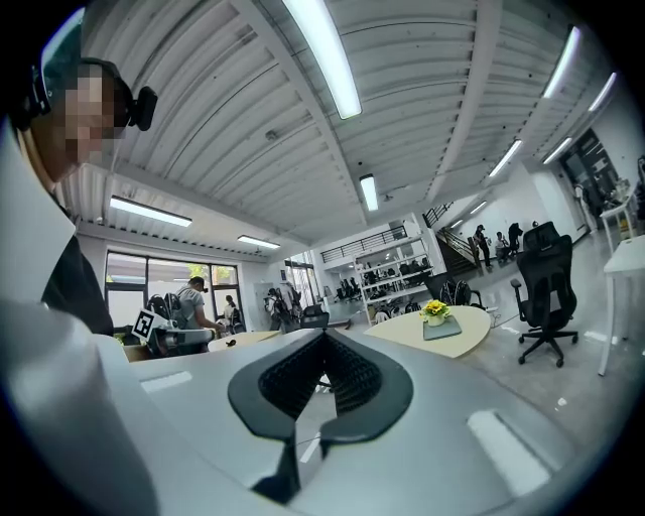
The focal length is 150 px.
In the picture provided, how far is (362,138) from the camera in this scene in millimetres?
1671

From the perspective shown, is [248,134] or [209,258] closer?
[248,134]

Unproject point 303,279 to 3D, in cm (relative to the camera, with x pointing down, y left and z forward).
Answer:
(95.5, 77.4, 554.4)

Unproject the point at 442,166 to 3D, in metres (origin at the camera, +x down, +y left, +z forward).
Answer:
(-1.733, -2.347, 2.327)

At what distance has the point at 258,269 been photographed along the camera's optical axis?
5015 mm

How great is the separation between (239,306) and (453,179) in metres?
6.97

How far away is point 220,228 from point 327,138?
2.78 m

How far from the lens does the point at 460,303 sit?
141.2cm

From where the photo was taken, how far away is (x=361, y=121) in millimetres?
1411

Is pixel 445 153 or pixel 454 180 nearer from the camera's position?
pixel 445 153

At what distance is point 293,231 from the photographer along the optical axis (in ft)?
13.27

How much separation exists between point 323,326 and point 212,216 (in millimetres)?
2684

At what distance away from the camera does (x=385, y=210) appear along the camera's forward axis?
405.0 cm

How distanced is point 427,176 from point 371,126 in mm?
2130

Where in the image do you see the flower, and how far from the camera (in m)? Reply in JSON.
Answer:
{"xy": [434, 307], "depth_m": 0.893}

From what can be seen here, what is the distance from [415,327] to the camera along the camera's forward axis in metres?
1.02

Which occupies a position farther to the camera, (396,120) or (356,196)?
(356,196)

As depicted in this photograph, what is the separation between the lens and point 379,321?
3173 mm
